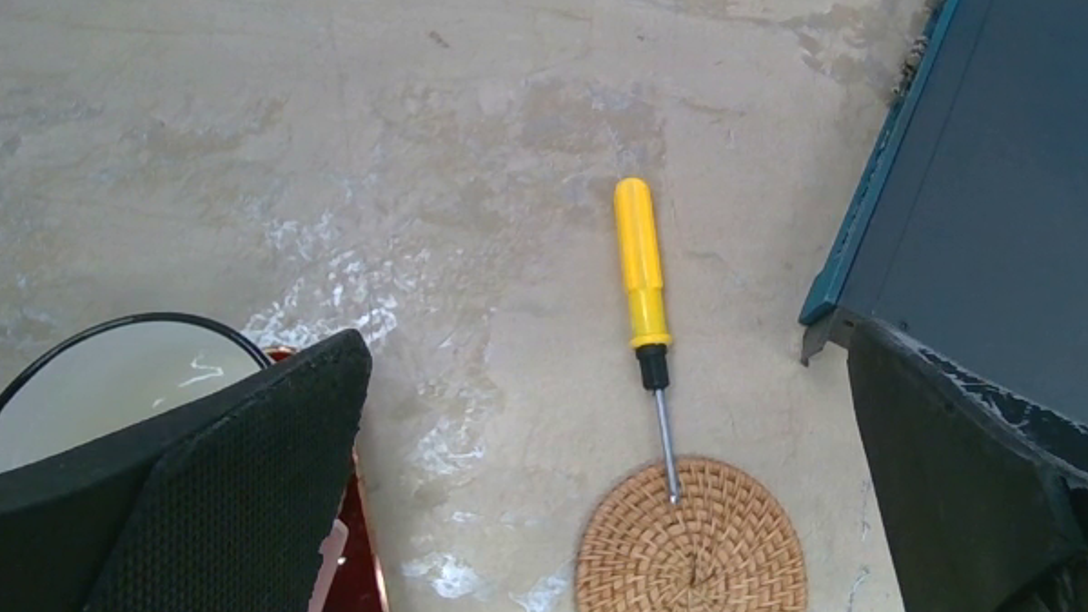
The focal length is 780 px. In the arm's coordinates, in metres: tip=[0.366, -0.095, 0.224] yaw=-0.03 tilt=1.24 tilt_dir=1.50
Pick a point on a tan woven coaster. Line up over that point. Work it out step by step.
Tan woven coaster: pixel (692, 563)
Where the gripper would land: (577, 452)
Error right in the image ≈ 0.049 m
Error up in the image ≈ -0.045 m
Image right, in the arm's axes = (cos(yaw), sin(yaw)) = (cos(-0.03), sin(-0.03)) = (1.000, -0.030)
Image up, in the arm's axes = (-sin(yaw), cos(yaw)) = (0.030, 1.000)
Move = error right × image right + error up × image up = 0.049 × (1.000, -0.030) + (-0.045) × (0.030, 1.000) = (0.048, -0.046) m
Target = tip + move = (0.366, -0.095) + (0.048, -0.046) = (0.414, -0.141) m
Distance to move = √(0.048² + (-0.046)²) = 0.066 m
Lined up already (within 0.02 m)? 0.066 ≥ 0.02, so no
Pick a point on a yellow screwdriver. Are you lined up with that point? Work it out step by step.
Yellow screwdriver: pixel (634, 204)
Where the gripper would land: (577, 452)
Error right in the image ≈ 0.021 m
Error up in the image ≈ 0.111 m
Image right, in the arm's axes = (cos(yaw), sin(yaw)) = (cos(-0.03), sin(-0.03)) = (1.000, -0.030)
Image up, in the arm's axes = (-sin(yaw), cos(yaw)) = (0.030, 1.000)
Move = error right × image right + error up × image up = 0.021 × (1.000, -0.030) + 0.111 × (0.030, 1.000) = (0.024, 0.110) m
Target = tip + move = (0.366, -0.095) + (0.024, 0.110) = (0.390, 0.015) m
Distance to move = √(0.024² + 0.110²) = 0.113 m
Lined up (within 0.02 m)? 0.113 ≥ 0.02, so no
